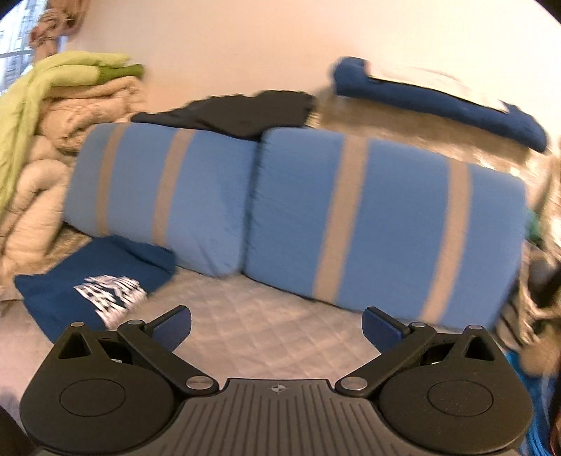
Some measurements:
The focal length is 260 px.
[request] In terms of distance from the camera, by what margin does the spot at (89,317) exceed the spot at (465,337) in cm? Leave out the unit.
[reply] 28.4
[request] Is the spot at (109,159) or the spot at (213,346) the nearer one?
[reply] spot at (213,346)
[request] How far from the camera would you say the spot at (160,244) is in cm? Leave out the unit.
[reply] 55.8
[request] Estimate the camera's range to the spot at (129,148). Use cm. Leave out the unit.
[reply] 53.3
[request] What distance is the spot at (457,53) from the camera at in cm? Leave out the unit.
[reply] 45.5
